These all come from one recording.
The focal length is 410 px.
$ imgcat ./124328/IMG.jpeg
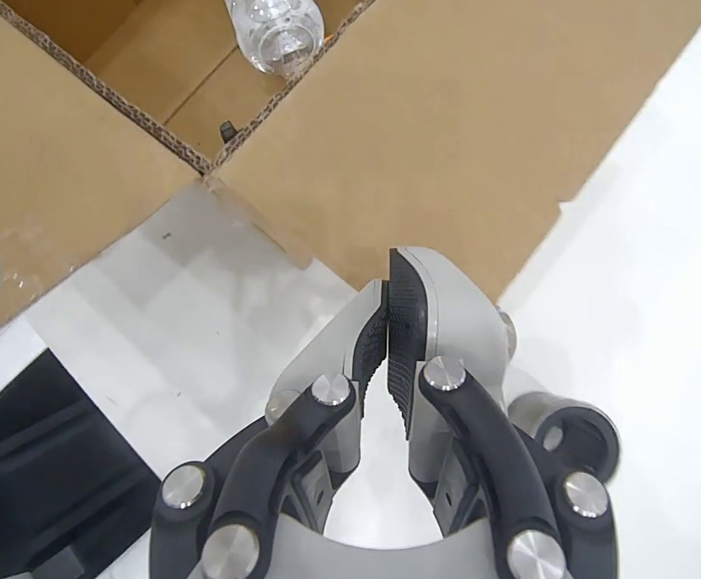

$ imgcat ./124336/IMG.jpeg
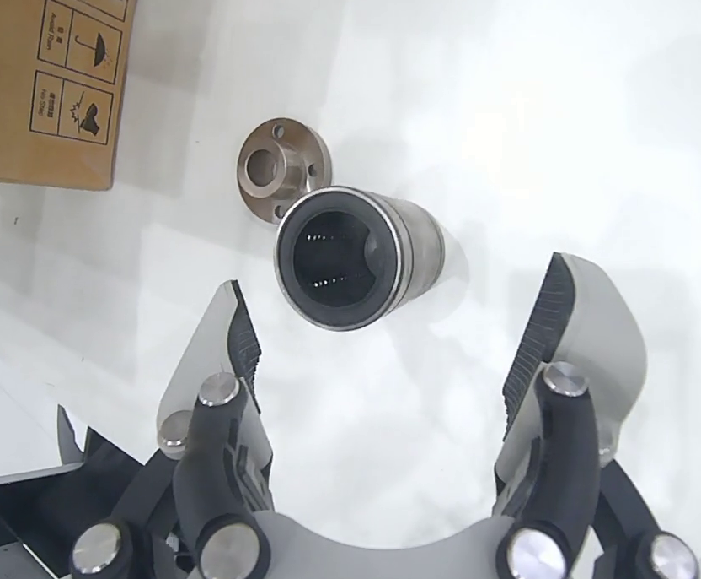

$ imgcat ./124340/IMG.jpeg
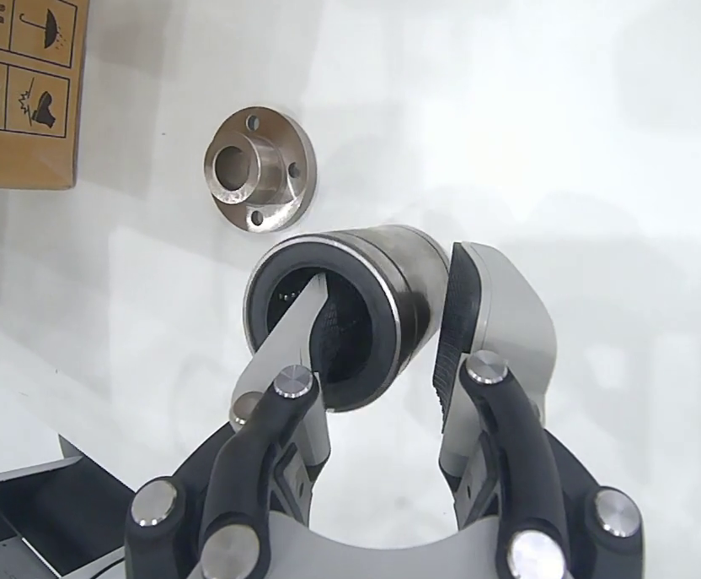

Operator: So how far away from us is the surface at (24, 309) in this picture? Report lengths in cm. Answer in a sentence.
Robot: I'd say 30.8 centimetres.
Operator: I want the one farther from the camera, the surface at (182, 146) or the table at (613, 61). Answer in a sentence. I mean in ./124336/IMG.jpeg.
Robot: It's the surface at (182, 146).
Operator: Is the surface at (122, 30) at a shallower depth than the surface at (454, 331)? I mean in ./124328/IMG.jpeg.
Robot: no
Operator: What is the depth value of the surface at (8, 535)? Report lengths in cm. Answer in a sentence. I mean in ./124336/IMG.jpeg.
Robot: The surface at (8, 535) sits about 63.9 centimetres away.
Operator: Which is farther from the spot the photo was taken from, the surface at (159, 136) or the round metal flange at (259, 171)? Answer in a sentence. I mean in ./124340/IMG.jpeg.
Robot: It would be the surface at (159, 136).
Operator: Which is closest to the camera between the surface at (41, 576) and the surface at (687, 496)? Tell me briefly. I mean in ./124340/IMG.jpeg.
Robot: Looks like the surface at (687, 496).
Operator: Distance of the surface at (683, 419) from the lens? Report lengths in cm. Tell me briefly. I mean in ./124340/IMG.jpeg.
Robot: About 14.1 centimetres from the camera.
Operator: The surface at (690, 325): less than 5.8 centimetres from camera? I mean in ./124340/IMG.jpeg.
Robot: no
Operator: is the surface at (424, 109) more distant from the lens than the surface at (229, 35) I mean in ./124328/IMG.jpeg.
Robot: no
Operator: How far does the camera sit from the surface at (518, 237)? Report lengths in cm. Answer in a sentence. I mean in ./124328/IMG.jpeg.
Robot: I'd say 16.3 centimetres.
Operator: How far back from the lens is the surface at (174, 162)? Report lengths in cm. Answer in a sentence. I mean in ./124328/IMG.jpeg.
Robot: That's 17.0 centimetres.
